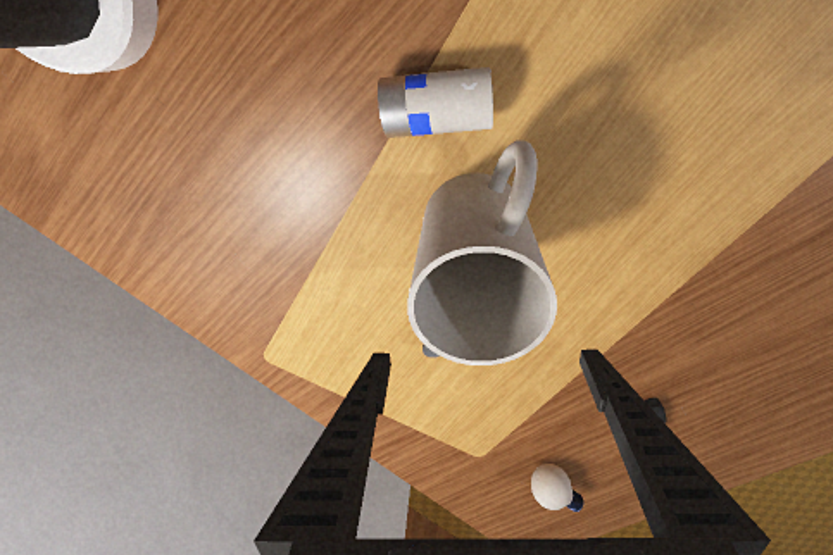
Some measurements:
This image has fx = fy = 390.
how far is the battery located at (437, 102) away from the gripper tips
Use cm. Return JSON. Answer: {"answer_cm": 13.5}
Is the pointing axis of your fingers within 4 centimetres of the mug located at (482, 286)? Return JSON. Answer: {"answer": false}
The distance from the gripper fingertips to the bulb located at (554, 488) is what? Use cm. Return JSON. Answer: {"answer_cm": 31.8}
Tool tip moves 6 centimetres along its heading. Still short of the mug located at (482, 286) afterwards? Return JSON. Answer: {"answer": true}
